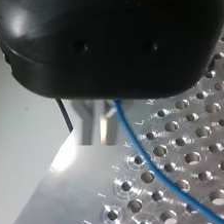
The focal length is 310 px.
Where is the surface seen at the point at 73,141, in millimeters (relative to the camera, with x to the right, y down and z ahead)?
(-29, 22, 233)

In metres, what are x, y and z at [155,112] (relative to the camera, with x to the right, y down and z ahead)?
(0.031, 0.000, 0.227)

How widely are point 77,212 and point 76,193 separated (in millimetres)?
13

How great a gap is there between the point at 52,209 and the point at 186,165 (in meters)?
0.09

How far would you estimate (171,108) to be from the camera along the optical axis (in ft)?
0.74

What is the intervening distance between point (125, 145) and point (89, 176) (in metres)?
0.03

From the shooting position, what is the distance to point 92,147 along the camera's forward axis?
223 mm

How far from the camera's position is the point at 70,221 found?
0.19m

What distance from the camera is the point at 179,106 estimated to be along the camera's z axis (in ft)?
0.74

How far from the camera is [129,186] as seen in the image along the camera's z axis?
0.635ft

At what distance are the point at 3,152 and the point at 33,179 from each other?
8.91 inches

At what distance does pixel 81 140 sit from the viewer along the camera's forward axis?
0.758 ft

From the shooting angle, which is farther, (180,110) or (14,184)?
(14,184)

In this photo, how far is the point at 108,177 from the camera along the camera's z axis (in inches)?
7.97

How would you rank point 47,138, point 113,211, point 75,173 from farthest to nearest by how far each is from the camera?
1. point 47,138
2. point 75,173
3. point 113,211

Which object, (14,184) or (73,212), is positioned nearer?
(73,212)

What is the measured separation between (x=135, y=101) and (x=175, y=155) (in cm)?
5.9

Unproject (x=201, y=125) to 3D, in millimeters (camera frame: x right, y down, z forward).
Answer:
(57, 9, 208)

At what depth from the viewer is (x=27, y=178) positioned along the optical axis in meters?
1.11

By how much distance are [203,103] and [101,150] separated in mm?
76

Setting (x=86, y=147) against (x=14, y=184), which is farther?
(x=14, y=184)

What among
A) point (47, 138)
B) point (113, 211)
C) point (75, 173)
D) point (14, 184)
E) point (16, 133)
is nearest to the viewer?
point (113, 211)

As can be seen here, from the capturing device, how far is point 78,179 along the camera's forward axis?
0.684 feet
